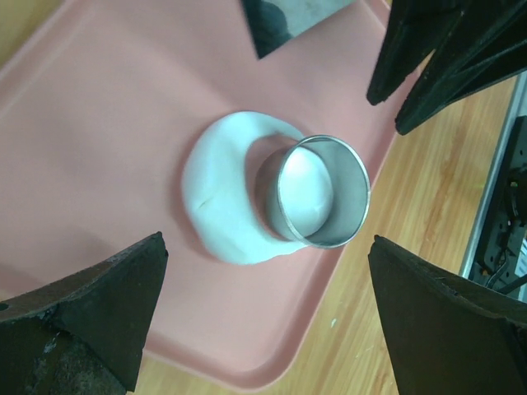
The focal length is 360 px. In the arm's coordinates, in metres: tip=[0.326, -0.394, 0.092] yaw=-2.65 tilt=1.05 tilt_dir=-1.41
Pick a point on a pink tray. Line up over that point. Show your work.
Pink tray: at (49, 170)
Going straight down, the gripper lands at: (217, 237)
Gap right in the picture ≈ -0.082 m
Gap up in the picture ≈ 0.033 m
Picture right, in the arm's axes = (cos(yaw), sin(yaw)) = (cos(-2.65), sin(-2.65)) = (-0.882, -0.472)
Picture up, in the arm's axes = (-sin(yaw), cos(yaw)) = (0.472, -0.882)
Move = gap right × picture right + gap up × picture up = -0.082 × (-0.882, -0.472) + 0.033 × (0.472, -0.882) = (0.088, 0.010) m
New position = tip + move = (0.326, -0.394) + (0.088, 0.010) = (0.414, -0.384) m
Distance to move = √(0.088² + 0.010²) = 0.089 m
Lined up to begin with (within 0.02 m)? 0.089 ≥ 0.02, so no
